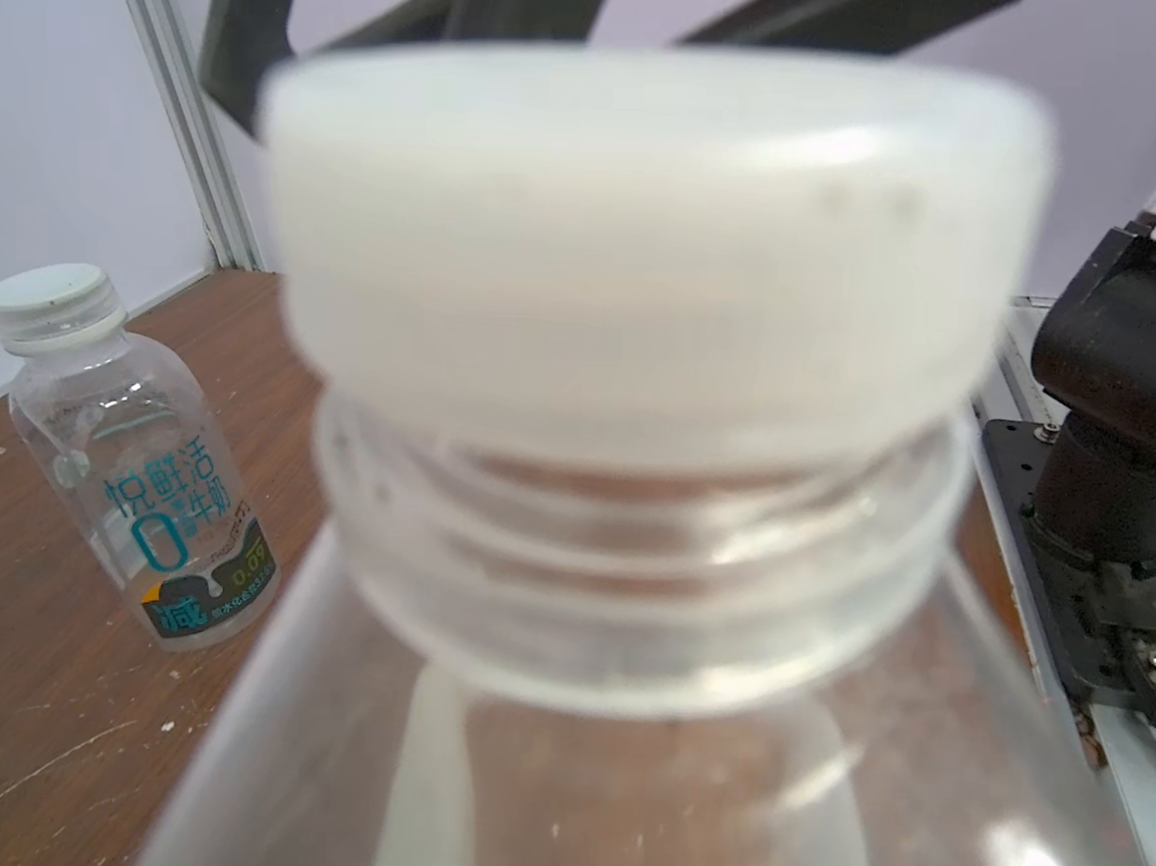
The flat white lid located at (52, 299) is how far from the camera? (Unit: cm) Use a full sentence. Relative to the camera, the flat white lid located at (52, 299) sits at a depth of 23.2 cm.
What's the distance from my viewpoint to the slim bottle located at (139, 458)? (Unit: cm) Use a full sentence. From the lens, the slim bottle located at (139, 458) is about 26.0 cm away.
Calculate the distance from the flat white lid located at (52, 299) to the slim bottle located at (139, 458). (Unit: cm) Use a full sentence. The estimated distance from the slim bottle located at (139, 458) to the flat white lid located at (52, 299) is 6.1 cm.
